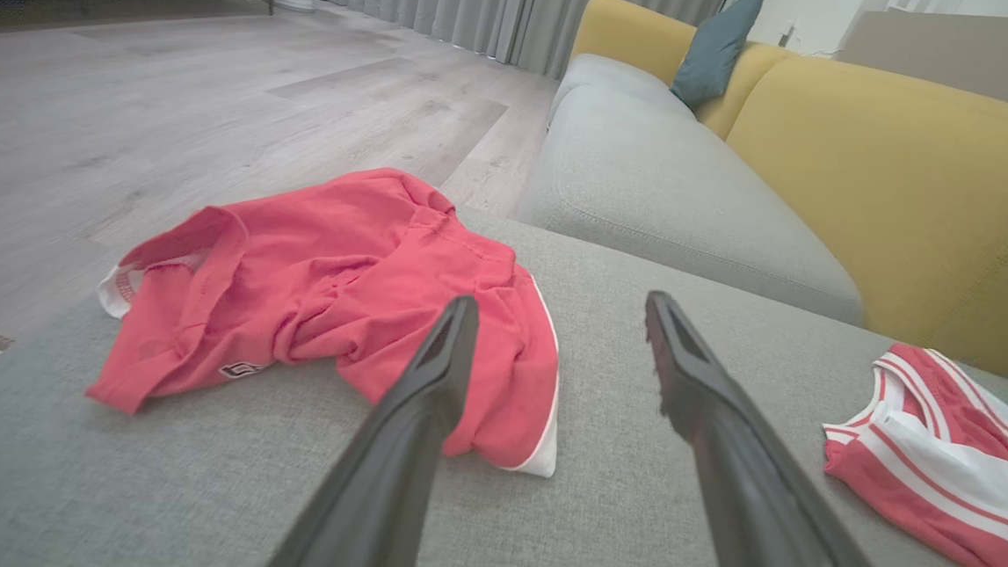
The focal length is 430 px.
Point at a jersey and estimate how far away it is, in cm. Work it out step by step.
Location: (310, 273)
Endpoints: (114, 268), (554, 336)
Span in the image = √((554 - 114)² + (336 - 268)²) = 445 px
Actual span ≈ 25.0 cm
Distance = focal length × actual span / span in the image = 430 × 25.0 / 445 = 24.2 cm
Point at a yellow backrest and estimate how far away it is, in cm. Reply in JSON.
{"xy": [951, 187], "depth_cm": 64.0}
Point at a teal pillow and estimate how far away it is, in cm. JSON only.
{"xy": [701, 80], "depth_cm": 174.3}
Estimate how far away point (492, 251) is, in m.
0.299
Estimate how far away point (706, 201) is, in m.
0.710
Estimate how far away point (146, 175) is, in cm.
89.9
